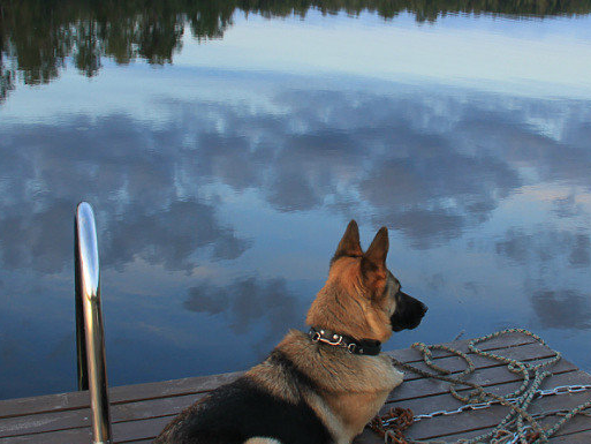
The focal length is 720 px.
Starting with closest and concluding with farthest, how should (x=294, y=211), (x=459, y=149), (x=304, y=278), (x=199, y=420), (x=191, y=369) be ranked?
(x=199, y=420)
(x=191, y=369)
(x=304, y=278)
(x=294, y=211)
(x=459, y=149)

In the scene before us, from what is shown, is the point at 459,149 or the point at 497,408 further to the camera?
the point at 459,149

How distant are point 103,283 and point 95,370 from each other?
174 inches

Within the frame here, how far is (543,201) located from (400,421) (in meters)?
7.34

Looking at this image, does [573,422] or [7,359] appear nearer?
[573,422]

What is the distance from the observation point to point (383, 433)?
13.6 ft

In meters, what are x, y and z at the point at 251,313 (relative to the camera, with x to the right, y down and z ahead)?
(-0.43, 0.91, 7.34)

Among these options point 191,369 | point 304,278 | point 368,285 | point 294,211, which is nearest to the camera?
point 368,285

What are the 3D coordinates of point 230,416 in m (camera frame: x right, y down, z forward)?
(-0.28, 0.88, 3.33)

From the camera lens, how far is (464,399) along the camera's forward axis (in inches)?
179

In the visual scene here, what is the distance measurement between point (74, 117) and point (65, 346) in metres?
9.35

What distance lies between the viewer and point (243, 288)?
25.6 feet

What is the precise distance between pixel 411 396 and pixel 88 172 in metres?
8.22

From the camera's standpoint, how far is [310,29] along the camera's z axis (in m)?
32.1

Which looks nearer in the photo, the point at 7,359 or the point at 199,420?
the point at 199,420

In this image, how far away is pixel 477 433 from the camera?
13.8 feet

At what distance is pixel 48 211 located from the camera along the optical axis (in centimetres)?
989

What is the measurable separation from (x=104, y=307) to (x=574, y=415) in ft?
15.3

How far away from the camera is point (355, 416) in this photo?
3.91m

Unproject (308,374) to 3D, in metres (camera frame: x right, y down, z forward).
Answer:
(0.07, 0.80, 3.87)

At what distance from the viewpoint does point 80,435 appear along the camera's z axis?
162 inches

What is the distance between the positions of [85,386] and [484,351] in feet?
9.29

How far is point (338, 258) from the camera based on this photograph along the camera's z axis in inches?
163
